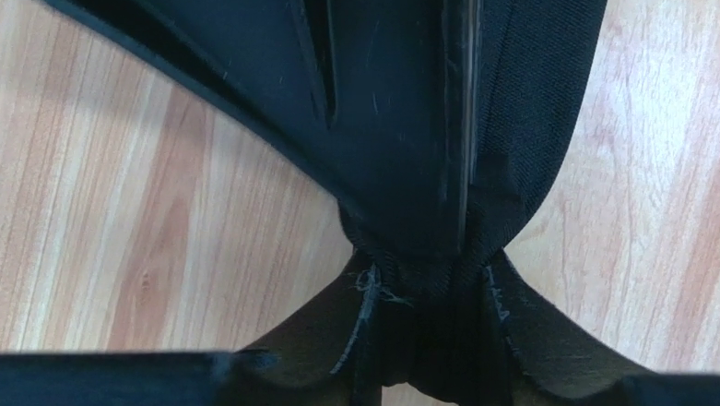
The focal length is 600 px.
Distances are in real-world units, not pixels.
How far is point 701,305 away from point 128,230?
0.15 m

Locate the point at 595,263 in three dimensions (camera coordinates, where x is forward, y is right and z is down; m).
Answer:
(0.147, 0.060, 0.015)

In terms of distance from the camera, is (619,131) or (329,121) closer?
(329,121)

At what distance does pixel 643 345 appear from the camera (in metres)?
0.15

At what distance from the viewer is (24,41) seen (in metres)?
0.17

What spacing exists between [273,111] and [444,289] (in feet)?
0.16

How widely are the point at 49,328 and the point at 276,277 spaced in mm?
65

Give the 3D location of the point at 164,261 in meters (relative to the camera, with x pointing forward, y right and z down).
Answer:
(0.169, -0.052, 0.015)

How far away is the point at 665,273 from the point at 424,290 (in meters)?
0.07

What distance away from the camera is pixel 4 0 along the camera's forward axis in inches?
6.91

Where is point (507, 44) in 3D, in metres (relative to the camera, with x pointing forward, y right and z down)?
(0.146, 0.037, -0.040)

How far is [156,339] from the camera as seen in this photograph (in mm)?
171

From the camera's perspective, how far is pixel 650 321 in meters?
0.14

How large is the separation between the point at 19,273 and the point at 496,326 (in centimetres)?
14.3

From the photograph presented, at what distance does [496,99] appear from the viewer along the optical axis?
0.15 meters

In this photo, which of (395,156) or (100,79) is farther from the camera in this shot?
(100,79)

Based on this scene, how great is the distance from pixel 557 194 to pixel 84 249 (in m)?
0.13

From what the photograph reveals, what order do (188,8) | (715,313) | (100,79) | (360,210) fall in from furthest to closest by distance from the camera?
(100,79) → (715,313) → (360,210) → (188,8)

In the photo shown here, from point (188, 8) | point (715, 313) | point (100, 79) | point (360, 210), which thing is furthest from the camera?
point (100, 79)

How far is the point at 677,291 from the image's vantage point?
143 mm

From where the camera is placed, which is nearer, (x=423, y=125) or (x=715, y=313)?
(x=423, y=125)

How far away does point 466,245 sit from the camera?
126 millimetres

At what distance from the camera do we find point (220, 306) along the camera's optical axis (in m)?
0.17
